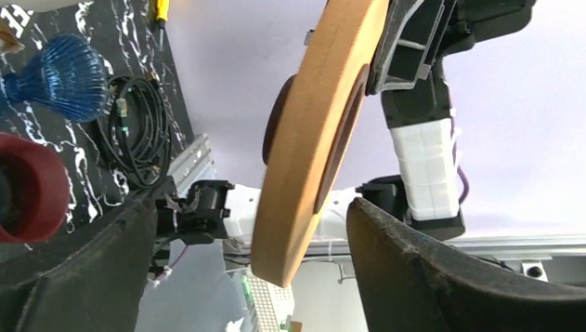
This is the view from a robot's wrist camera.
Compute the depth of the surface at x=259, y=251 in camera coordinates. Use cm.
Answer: Depth: 11.4 cm.
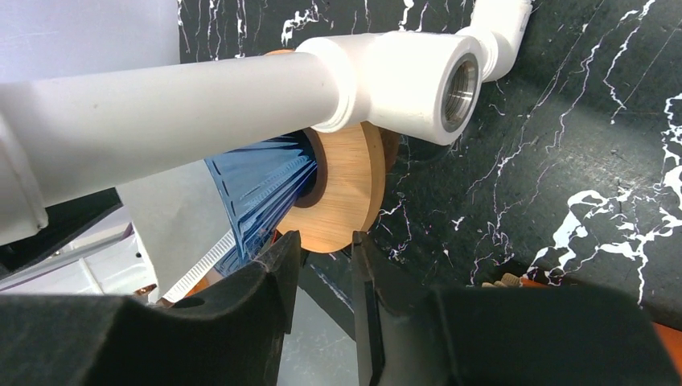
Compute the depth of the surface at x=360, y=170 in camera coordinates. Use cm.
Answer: Depth: 17.0 cm.
